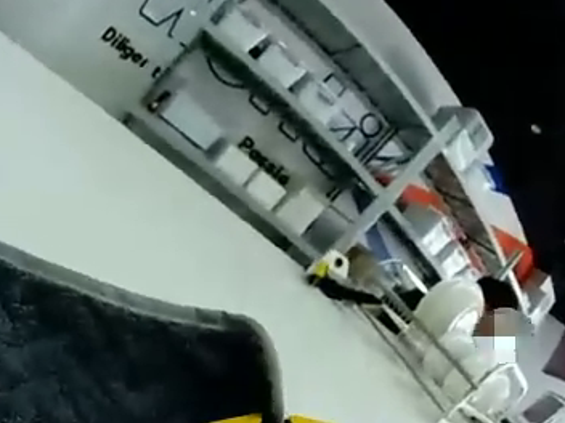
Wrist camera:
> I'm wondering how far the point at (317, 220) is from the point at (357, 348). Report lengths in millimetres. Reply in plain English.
Between the point at (357, 348) and the point at (317, 220), the distance is 1911 mm.
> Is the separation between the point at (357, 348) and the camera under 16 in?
No.
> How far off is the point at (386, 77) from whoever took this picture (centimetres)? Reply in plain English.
Along the camera's viewing axis, the point at (386, 77) is 195.6 cm out.
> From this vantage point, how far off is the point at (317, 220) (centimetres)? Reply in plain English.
The distance between the lens and the point at (317, 220) is 241.2 cm.
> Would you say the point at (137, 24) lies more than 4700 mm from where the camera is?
No.
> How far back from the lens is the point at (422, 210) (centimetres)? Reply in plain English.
The distance between the lens and the point at (422, 210) is 250.1 cm.
